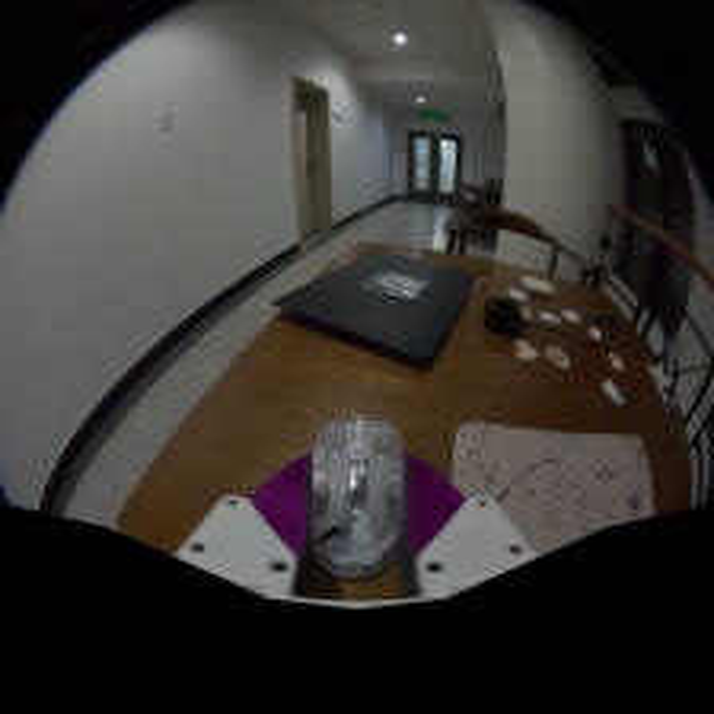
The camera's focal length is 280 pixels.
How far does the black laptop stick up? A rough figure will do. Approximately 18 mm
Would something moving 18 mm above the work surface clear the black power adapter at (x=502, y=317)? No
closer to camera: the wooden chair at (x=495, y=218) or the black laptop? The black laptop
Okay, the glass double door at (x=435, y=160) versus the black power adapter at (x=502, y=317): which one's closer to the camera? The black power adapter
